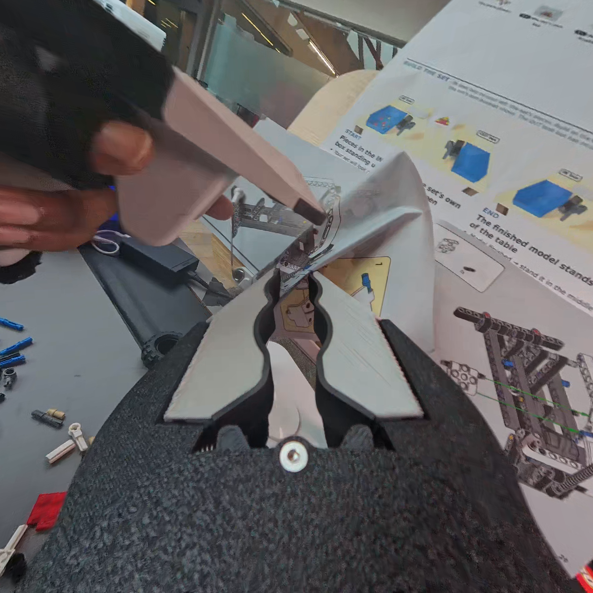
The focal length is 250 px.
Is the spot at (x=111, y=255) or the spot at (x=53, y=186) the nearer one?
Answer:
spot at (x=53, y=186)
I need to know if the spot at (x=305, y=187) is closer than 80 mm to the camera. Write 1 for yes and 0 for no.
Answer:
0
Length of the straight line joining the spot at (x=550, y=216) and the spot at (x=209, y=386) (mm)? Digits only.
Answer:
236
